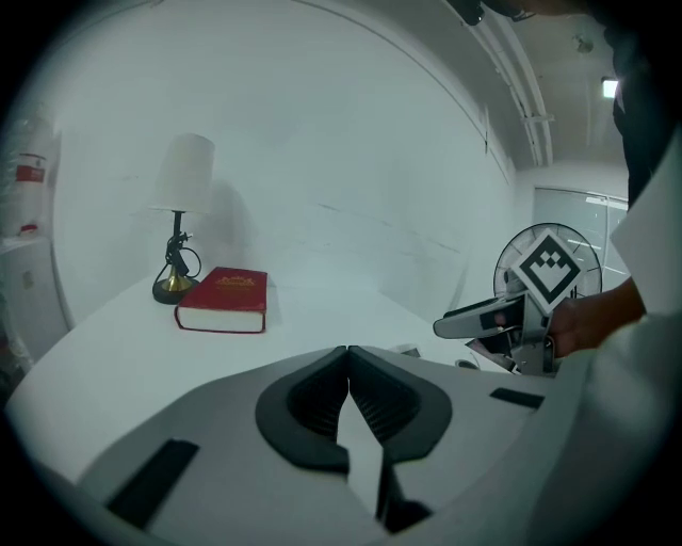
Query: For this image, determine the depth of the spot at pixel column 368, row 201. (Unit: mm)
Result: 597 millimetres
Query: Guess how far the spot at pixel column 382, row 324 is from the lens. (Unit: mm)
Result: 438 millimetres
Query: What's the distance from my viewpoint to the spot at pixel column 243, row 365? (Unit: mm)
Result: 206 millimetres
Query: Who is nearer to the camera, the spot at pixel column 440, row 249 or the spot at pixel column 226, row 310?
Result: The spot at pixel column 226, row 310
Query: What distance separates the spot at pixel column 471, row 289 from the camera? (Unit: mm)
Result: 1186 millimetres
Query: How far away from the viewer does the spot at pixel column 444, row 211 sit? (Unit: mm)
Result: 799 millimetres
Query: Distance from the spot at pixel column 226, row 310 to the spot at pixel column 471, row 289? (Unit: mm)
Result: 1637 millimetres
